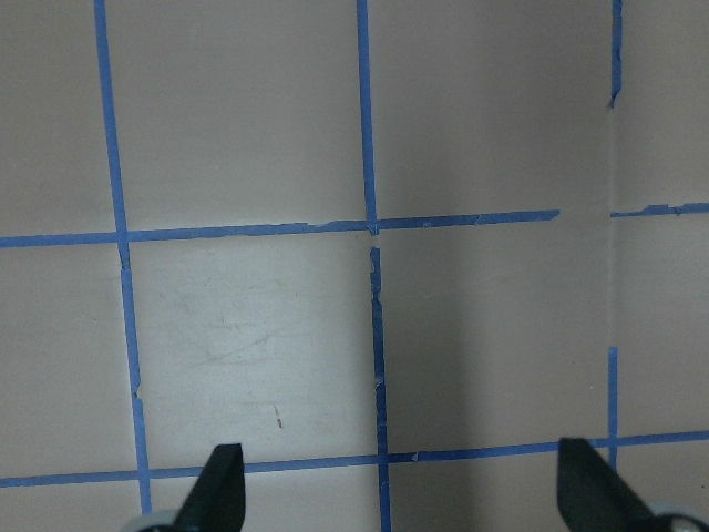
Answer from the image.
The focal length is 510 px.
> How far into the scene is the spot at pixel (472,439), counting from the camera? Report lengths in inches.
20.9 inches
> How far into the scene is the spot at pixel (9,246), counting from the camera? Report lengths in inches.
19.2 inches
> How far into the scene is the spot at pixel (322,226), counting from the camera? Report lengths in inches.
19.7 inches
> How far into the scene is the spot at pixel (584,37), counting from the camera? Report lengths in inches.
19.4 inches
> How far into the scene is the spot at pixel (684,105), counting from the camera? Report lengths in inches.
19.9 inches
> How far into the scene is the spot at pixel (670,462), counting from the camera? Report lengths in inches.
21.4 inches
